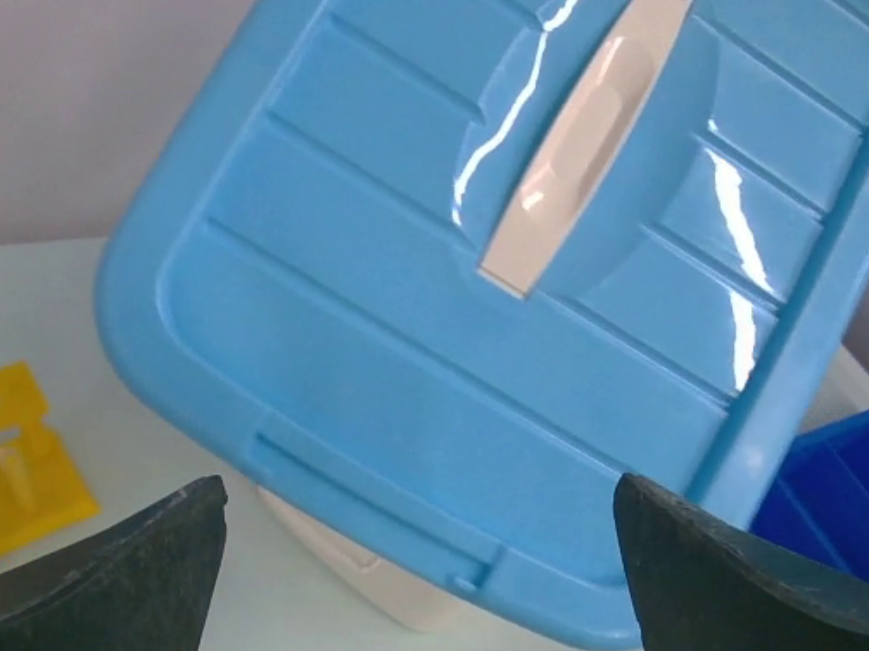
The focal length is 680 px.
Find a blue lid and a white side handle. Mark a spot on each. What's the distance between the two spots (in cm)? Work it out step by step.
Blue lid: at (301, 308), depth ≈ 22.4 cm
White side handle: at (584, 140), depth ≈ 24.0 cm
Difference across the image ≈ 11.6 cm
Depth difference = 24.0 − 22.4 = 1.6 cm
Distance = √(difference across the image² + depth difference²) = √(11.6² + 1.6²) = 11.7 cm
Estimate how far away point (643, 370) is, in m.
0.243
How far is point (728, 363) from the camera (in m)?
0.247
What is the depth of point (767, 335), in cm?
25.0
